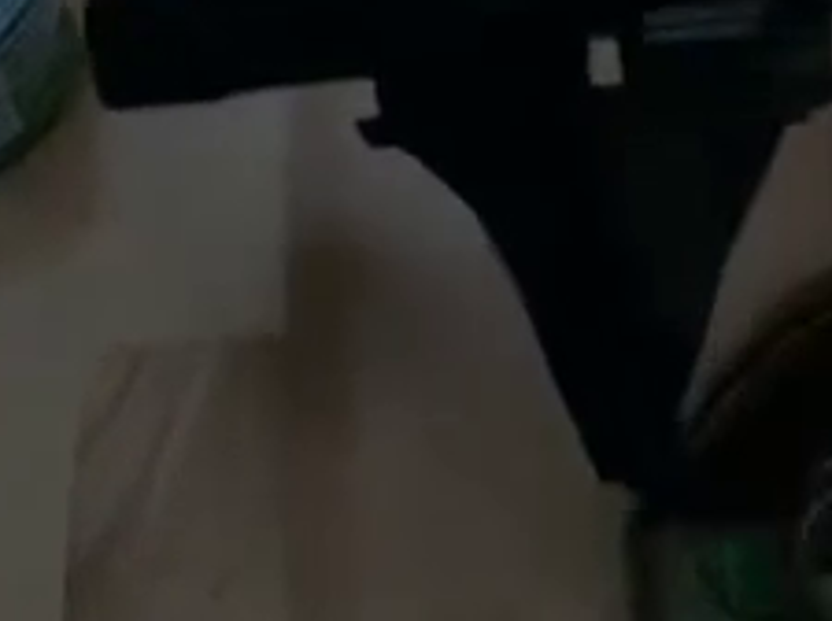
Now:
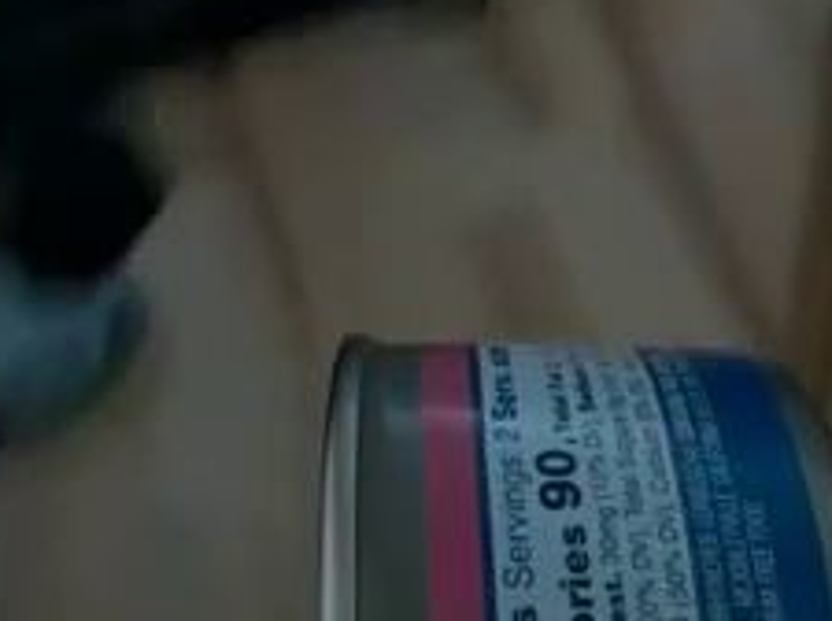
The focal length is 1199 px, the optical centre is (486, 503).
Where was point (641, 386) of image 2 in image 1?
moved
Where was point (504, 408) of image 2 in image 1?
moved
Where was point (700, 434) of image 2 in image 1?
moved
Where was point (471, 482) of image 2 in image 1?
moved
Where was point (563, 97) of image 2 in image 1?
out of view
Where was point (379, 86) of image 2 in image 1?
out of view
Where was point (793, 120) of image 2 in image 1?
out of view
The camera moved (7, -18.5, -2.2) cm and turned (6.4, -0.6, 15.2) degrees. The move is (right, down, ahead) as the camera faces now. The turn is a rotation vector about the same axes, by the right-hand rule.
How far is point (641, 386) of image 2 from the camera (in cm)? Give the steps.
Match in image 1: it moved, so can't triangulate
Depth by eye ≈ 10.3 cm
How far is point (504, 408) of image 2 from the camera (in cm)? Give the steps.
Match in image 1: it moved, so can't triangulate
Depth by eye ≈ 9.9 cm
